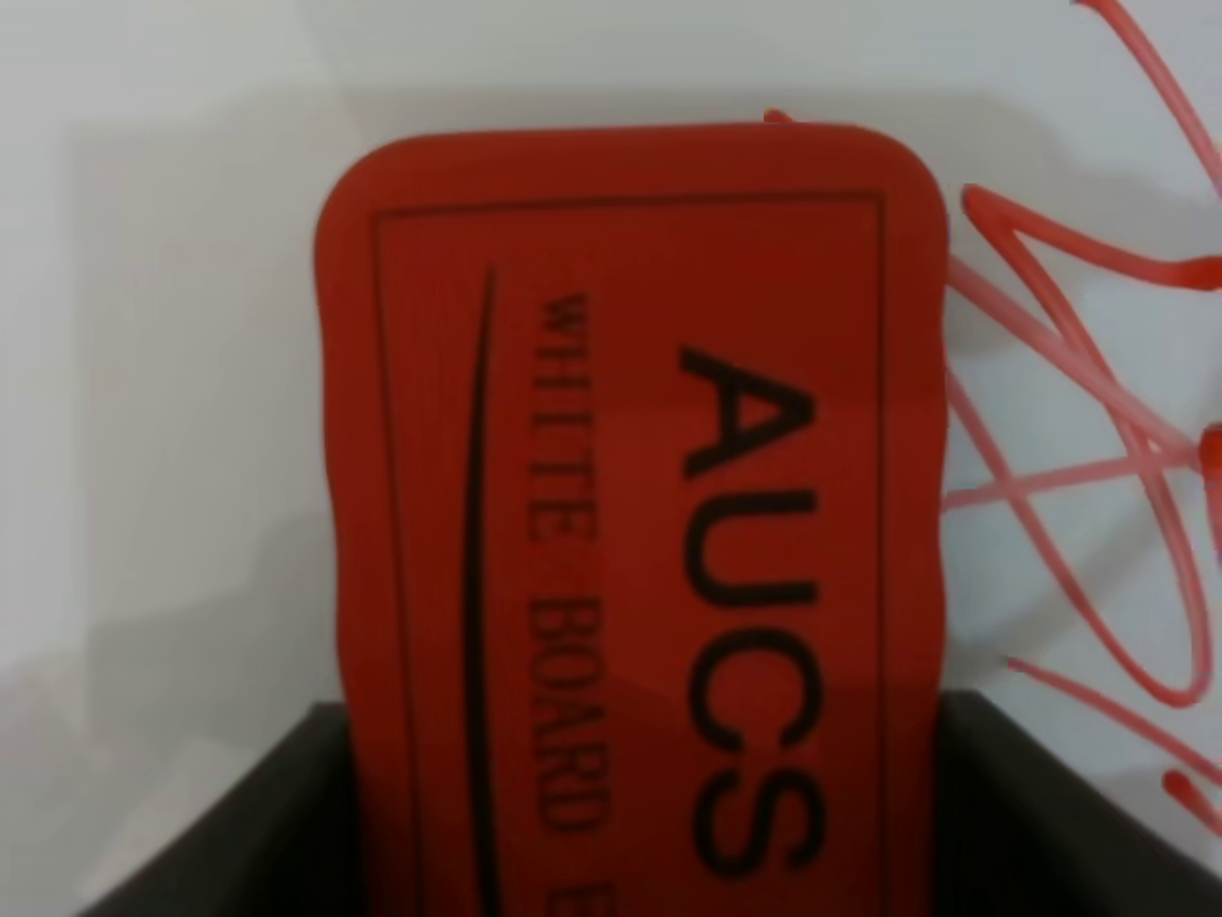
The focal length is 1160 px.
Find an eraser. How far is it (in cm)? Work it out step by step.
Location: (631, 497)
Edges: (335, 520), (938, 520)
Size in the image = 938 - 335 = 603 px
True size ≈ 5.1 cm
Distance from the camera = focal length * true size / size in the image = 1160 * 5.1 / 603 = 9.8 cm
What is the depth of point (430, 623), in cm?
9.6
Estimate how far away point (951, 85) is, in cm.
12.5
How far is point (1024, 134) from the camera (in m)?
0.13
